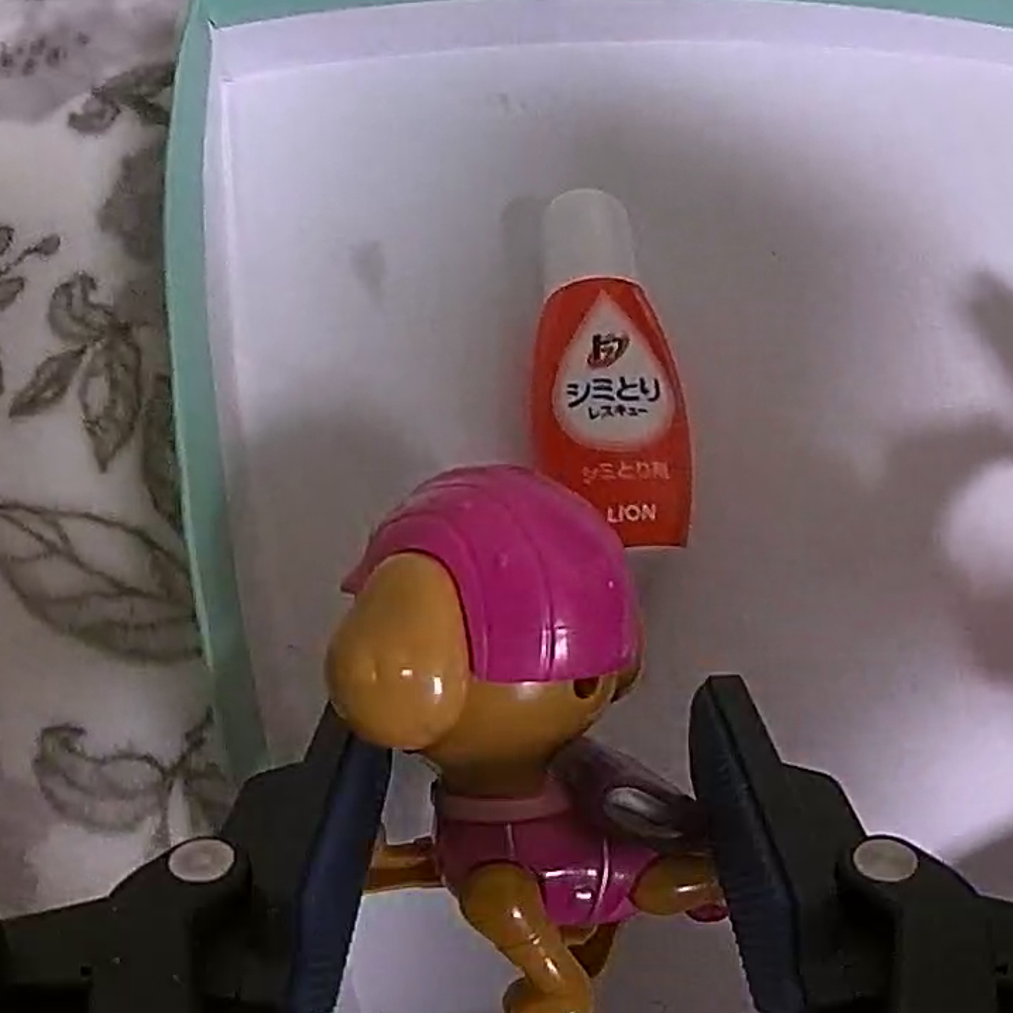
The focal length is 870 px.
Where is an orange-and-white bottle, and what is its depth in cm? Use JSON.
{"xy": [610, 428], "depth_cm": 15.0}
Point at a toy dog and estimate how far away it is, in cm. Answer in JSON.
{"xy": [484, 644], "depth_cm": 9.5}
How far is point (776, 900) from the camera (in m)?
0.075
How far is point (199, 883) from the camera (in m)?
0.073
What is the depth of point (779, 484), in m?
0.174
